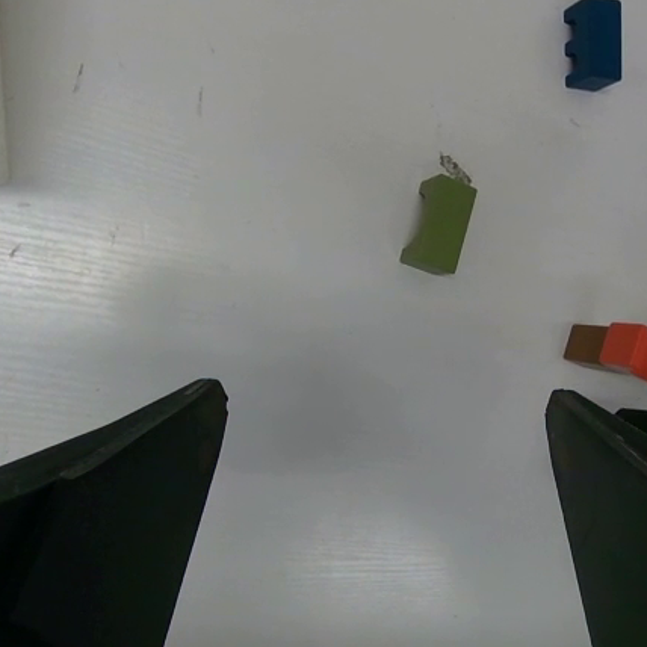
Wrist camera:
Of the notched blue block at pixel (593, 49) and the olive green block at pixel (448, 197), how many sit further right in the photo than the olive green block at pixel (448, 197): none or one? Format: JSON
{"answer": "one"}
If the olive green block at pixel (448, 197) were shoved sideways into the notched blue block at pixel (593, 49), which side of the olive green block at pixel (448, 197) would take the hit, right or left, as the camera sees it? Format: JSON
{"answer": "right"}
